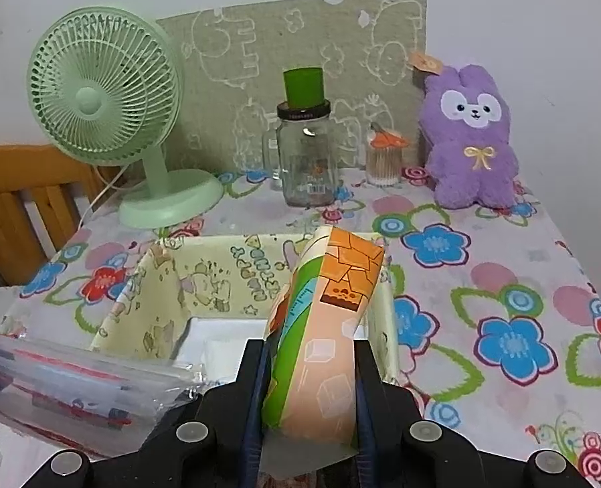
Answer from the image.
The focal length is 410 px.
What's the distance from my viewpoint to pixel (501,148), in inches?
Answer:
20.0 in.
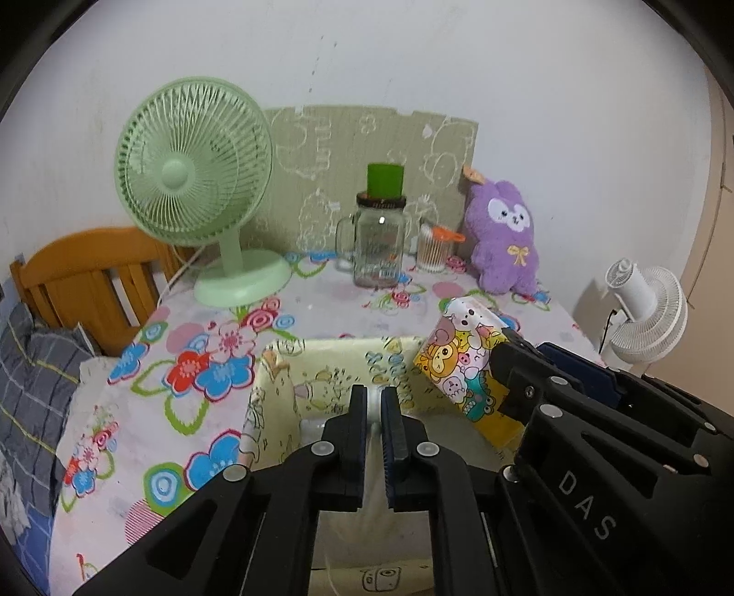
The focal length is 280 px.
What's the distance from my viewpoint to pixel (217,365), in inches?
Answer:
11.5 in.
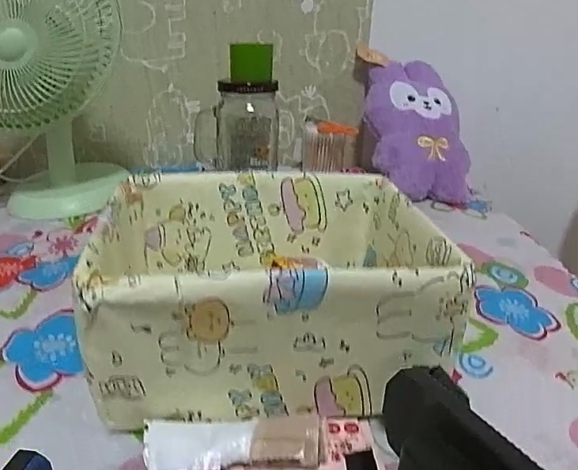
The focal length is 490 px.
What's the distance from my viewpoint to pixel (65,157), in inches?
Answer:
22.0 in.
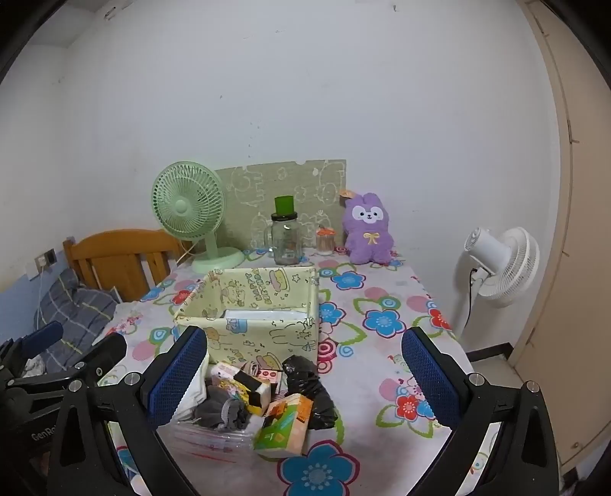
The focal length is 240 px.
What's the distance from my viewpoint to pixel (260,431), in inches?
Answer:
8.9 in.
